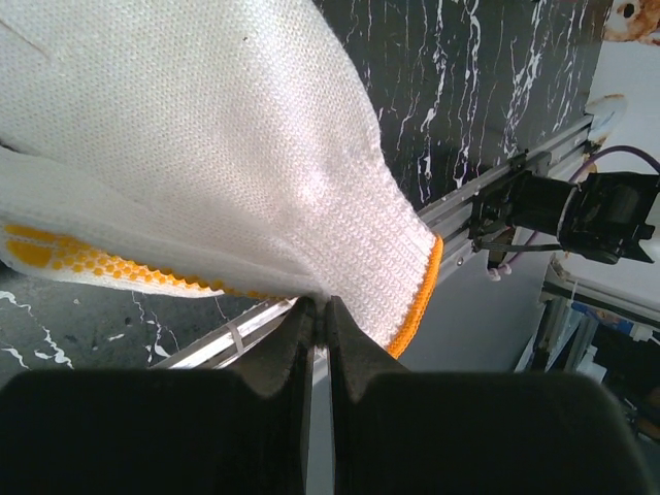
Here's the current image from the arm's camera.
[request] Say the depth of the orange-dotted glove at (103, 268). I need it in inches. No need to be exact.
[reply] The orange-dotted glove at (103, 268) sits about 6 in away.
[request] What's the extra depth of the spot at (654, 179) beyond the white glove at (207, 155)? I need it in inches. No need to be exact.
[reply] Something like 9 in.
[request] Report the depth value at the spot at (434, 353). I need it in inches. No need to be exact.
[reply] Approximately 19 in.
